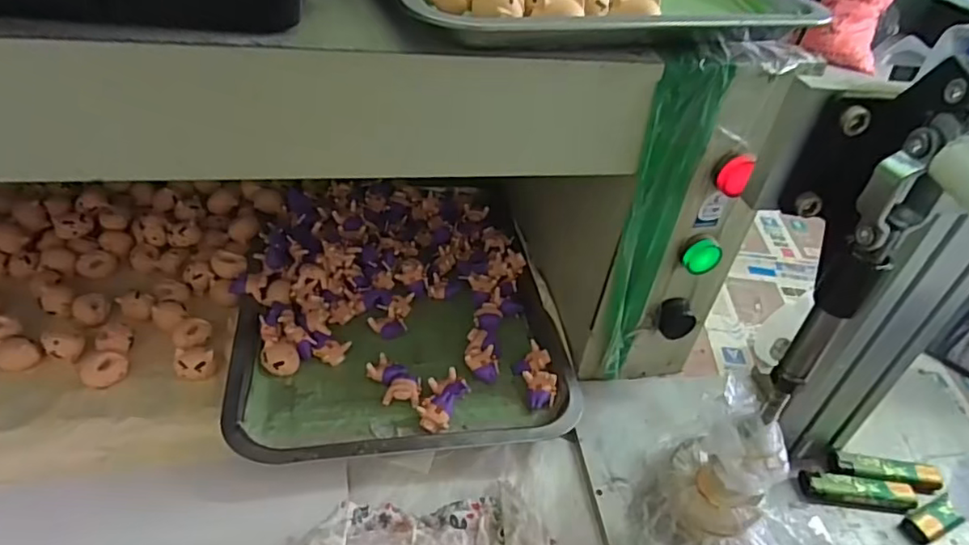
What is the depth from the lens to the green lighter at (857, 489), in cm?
44.1
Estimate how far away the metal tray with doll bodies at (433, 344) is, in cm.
52.9
